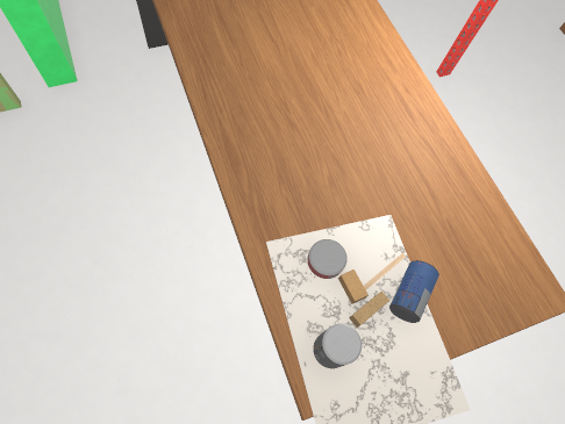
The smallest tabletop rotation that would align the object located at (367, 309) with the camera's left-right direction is 39 degrees.
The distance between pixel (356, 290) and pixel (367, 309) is 4.6 centimetres.
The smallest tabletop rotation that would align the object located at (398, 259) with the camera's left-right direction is 39 degrees.
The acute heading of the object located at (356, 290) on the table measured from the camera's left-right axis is 64 degrees.
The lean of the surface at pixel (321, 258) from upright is 90 degrees.
